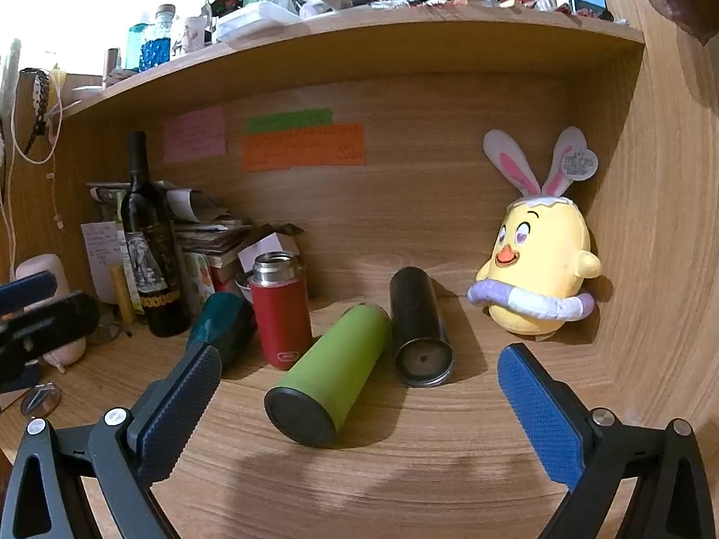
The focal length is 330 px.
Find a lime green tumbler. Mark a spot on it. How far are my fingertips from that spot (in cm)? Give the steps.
Where the fingertips would meet: pixel (360, 346), depth ≈ 12.9 cm
Lime green tumbler: pixel (308, 407), depth ≈ 23.5 cm
Ahead = object depth − fingertip depth = 23.5 − 12.9 = 10.6 cm
Right of the fingertips ≈ -3.9 cm
Down from the fingertips ≈ 8.1 cm
Distance = √(ahead² + right² + down²) = √(10.6² + (-3.9)² + 8.1²) = 13.9 cm
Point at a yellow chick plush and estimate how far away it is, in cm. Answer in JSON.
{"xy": [540, 262], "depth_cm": 33.4}
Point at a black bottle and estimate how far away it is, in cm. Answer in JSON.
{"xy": [148, 231], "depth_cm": 38.0}
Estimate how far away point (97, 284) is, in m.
0.46
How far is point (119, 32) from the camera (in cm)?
49.1
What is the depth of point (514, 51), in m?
0.29
